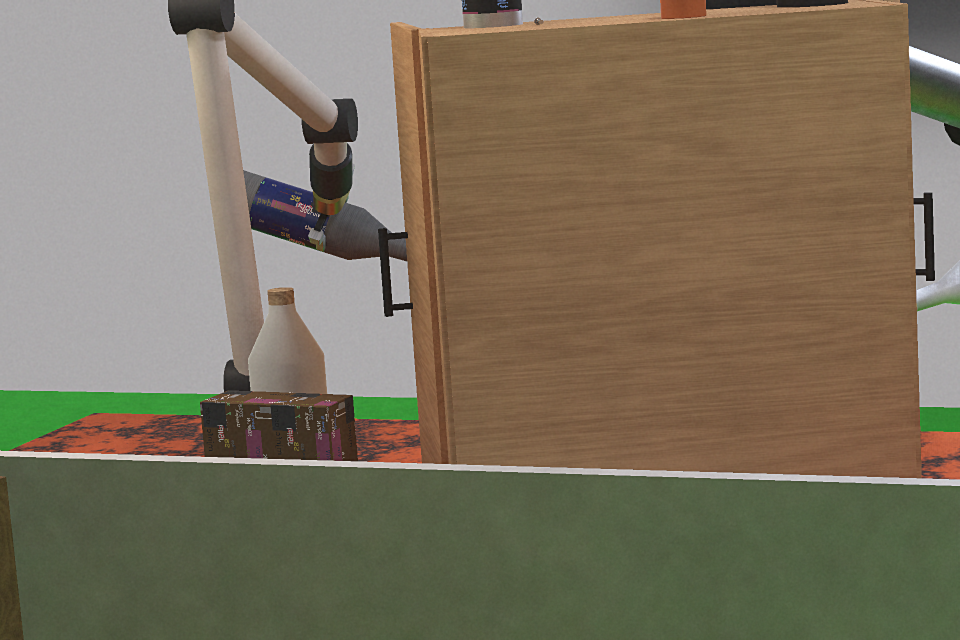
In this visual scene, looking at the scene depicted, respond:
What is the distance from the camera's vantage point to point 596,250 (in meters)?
2.204

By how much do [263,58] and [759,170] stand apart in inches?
26.54

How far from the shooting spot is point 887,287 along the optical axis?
2.224 meters

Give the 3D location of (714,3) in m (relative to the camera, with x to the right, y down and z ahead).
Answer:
(0.290, -0.391, 2.649)

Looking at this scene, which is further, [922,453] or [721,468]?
[922,453]

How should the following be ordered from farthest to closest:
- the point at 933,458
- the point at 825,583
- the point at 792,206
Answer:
the point at 933,458 > the point at 792,206 > the point at 825,583

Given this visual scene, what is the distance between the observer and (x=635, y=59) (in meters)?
2.171

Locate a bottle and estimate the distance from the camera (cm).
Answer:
(301, 216), 297.5 cm

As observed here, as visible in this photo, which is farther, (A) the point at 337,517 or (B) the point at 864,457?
(B) the point at 864,457

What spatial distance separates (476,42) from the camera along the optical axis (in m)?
2.161

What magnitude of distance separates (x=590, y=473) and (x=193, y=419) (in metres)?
1.497

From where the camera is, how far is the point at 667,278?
87.10 inches

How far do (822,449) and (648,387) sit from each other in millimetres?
197

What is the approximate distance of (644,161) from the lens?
2.190 m

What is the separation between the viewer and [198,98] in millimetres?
2470

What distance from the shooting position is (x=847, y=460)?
2.255m

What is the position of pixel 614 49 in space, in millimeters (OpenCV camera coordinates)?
(136, -274, 2169)

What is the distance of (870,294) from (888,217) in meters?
0.082
